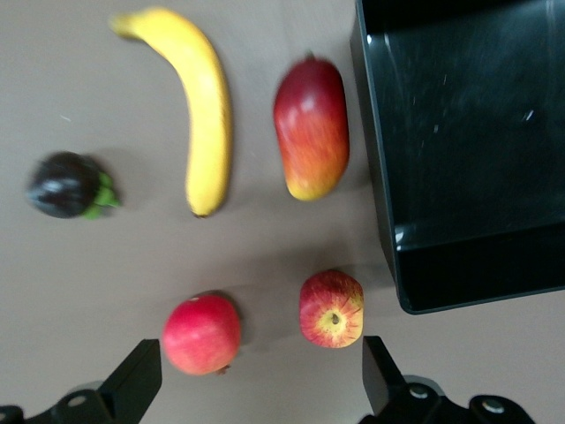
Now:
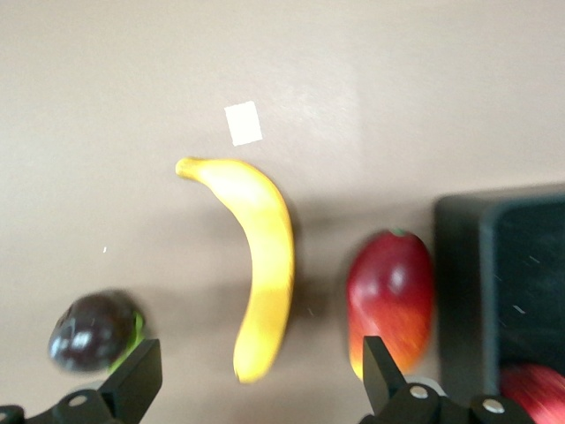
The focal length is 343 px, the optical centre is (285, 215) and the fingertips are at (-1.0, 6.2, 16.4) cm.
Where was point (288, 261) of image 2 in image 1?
[217, 94]
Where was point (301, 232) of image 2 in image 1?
[234, 79]
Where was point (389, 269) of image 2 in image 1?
[304, 86]
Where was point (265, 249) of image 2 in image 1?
[197, 86]
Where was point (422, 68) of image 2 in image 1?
out of view
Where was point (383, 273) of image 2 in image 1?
[299, 90]
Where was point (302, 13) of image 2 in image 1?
out of view
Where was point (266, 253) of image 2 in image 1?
[198, 89]
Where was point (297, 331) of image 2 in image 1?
[244, 172]
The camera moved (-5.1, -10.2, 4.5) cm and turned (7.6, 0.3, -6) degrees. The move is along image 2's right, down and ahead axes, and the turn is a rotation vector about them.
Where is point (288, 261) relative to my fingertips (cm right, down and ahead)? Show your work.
Match in image 1: (217, 94)
Lens distortion: small
Without the rotation = (217, 94) rotated by (-7.6, -0.3, 6) degrees = (228, 137)
Parallax in y = 137 - 261 = -124 px
Pixels from centre = 137 - 215 = -78 px
Depth = (focal length * move down - pixels from centre * move ahead) / parallax = (343 * (-10.2) - (-78) * 4.5) / (-124) = (-3498.6 - (-351)) / (-124) = -3147.6 / (-124) = 25.4 cm
Right of the camera = (x - centre x) * depth / focal length = (288 - 285) * 25.4 / 343 = 0.2 cm
Down from the camera = (y - centre y) * depth / focal length = (261 - 215) * 25.4 / 343 = 3.4 cm
From the fingertips = (right, down, depth) - fingertips = (0.2, 3.4, 25.4) - (-1.0, 6.2, 16.4) = (1.2, -2.8, 9.0) cm
If I closed now, would that point be between the fingertips? no
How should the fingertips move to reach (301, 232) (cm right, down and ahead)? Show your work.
Match in image 1: (234, 79)
Lens distortion: small
Without the rotation = (234, 79) rotated by (-7.6, -0.3, 6) degrees = (246, 125)
Parallax in y = 125 - 232 = -107 px
Pixels from centre = 125 - 215 = -90 px
Depth = (focal length * move down - pixels from centre * move ahead) / parallax = (343 * (-10.2) - (-90) * 4.5) / (-107) = (-3498.6 - (-405)) / (-107) = -3093.6 / (-107) = 28.9 cm
Right of the camera = (x - centre x) * depth / focal length = (301 - 285) * 28.9 / 343 = 1.3 cm
Down from the camera = (y - centre y) * depth / focal length = (232 - 215) * 28.9 / 343 = 1.4 cm
From the fingertips = (right, down, depth) - fingertips = (1.3, 1.4, 28.9) - (-1.0, 6.2, 16.4) = (2.3, -4.8, 12.5) cm
If I closed now, would that point be between the fingertips? no
